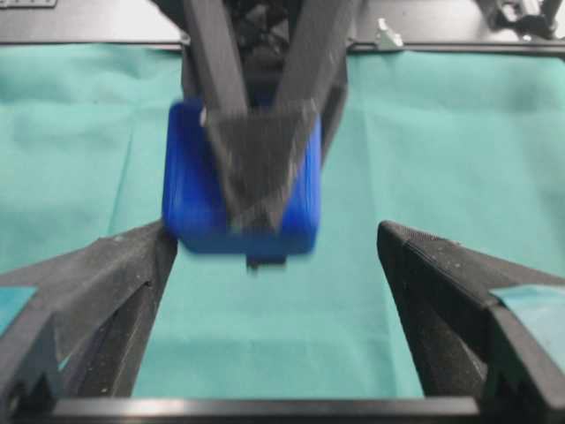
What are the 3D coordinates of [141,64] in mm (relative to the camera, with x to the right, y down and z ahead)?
(-141, -157, 608)

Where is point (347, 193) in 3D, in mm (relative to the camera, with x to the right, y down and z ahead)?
(68, -14, 512)

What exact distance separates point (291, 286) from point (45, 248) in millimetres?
209

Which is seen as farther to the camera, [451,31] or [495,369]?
[451,31]

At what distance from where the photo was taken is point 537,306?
0.308 feet

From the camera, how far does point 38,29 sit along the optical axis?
2.145 ft

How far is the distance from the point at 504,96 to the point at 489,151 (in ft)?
0.28

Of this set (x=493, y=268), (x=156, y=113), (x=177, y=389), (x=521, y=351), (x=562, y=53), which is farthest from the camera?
(x=562, y=53)

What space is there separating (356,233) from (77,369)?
1.243ft

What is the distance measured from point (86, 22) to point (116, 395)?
0.63 meters

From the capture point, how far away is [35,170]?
20.53 inches

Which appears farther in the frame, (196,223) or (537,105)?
(537,105)

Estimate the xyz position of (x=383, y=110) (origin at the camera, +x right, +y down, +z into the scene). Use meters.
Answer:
(0.114, -0.101, 0.576)

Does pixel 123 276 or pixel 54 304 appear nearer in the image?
pixel 54 304

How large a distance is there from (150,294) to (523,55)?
0.61 meters

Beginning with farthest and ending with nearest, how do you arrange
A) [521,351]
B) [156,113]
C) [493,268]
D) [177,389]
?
[156,113], [177,389], [493,268], [521,351]

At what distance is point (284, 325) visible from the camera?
17.05 inches

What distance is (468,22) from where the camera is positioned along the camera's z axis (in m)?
0.68

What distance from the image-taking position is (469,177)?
1.729ft

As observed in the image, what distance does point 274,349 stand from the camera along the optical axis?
42.2 cm

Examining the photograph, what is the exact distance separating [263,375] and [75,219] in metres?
0.21

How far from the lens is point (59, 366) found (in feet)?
0.30

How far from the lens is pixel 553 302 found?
0.313ft
